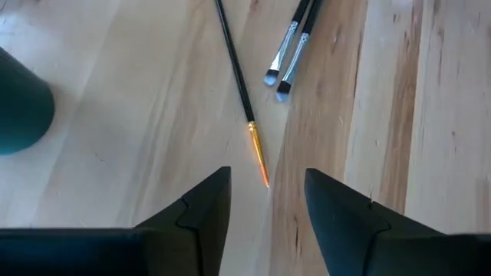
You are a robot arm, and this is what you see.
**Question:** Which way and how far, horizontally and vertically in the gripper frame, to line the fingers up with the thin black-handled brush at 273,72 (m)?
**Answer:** right by 0.008 m, up by 0.041 m

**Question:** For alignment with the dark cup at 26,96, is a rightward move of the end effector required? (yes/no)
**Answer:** no

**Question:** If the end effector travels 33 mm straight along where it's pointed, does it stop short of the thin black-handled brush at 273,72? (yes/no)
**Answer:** yes

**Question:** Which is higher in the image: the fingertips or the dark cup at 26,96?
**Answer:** the dark cup at 26,96

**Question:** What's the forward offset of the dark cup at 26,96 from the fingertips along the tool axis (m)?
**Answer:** 0.038 m

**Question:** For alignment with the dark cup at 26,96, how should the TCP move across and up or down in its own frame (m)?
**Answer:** left by 0.131 m, up by 0.032 m

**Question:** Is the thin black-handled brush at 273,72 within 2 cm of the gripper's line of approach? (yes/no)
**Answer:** no

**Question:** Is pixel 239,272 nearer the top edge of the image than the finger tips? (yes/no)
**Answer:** no

